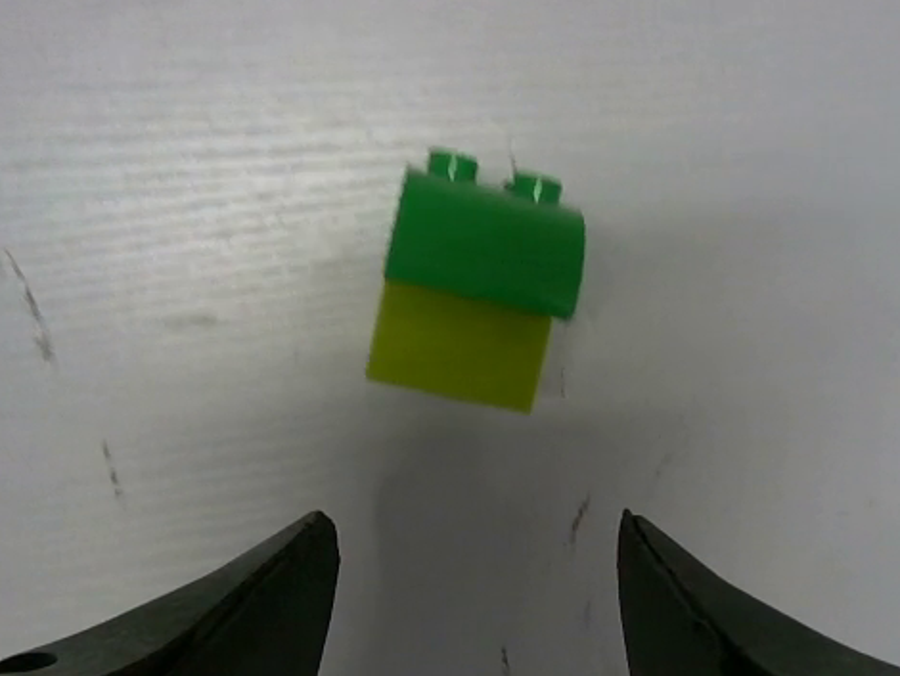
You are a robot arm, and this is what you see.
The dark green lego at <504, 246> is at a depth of 13 cm.
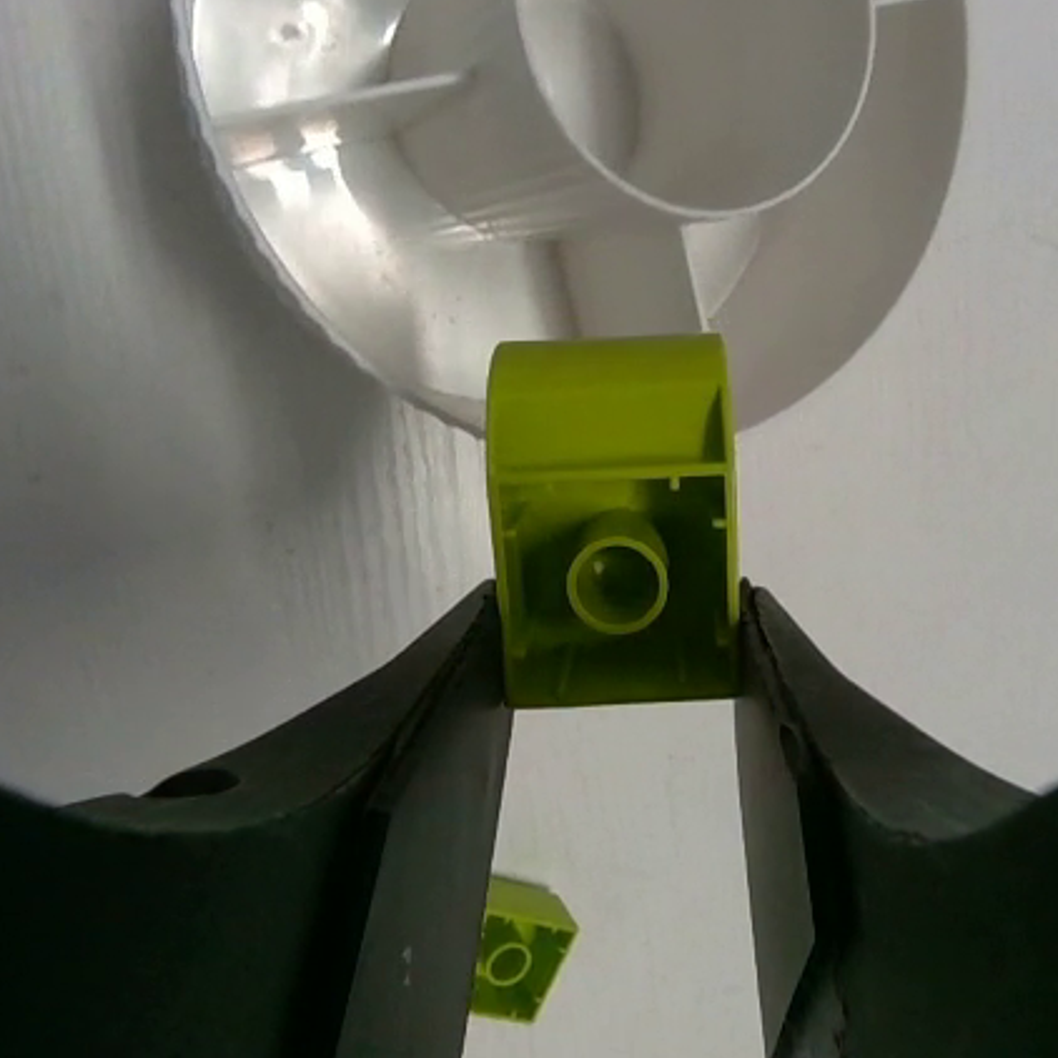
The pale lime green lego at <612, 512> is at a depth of 13 cm.
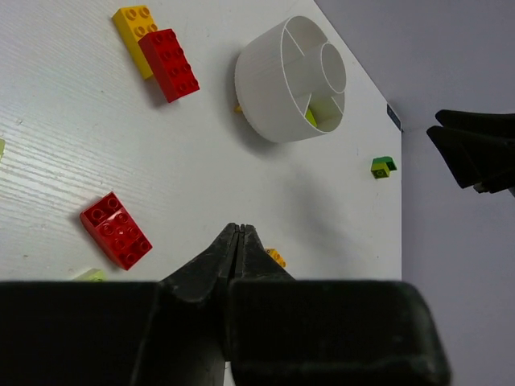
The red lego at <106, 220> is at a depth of 26 cm.
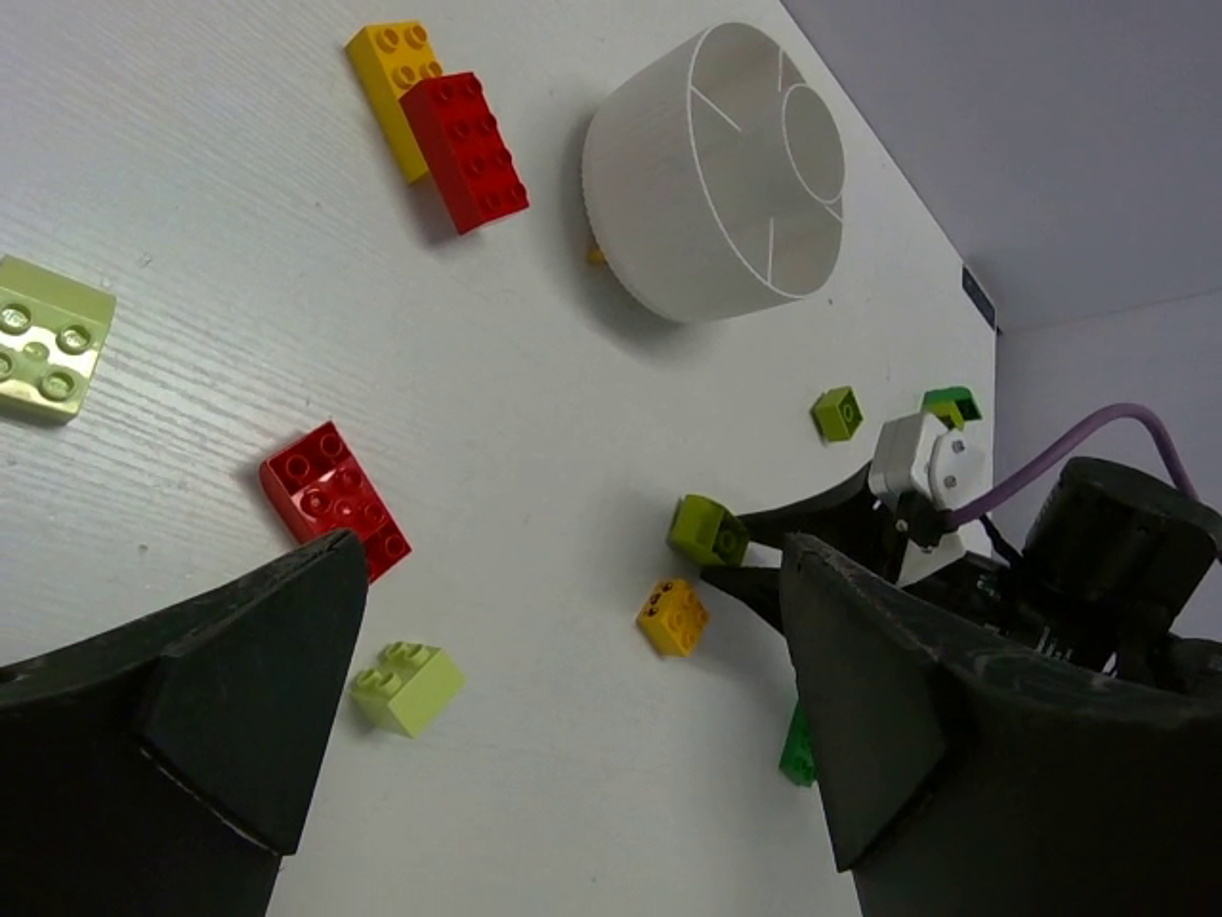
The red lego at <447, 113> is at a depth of 32 cm.
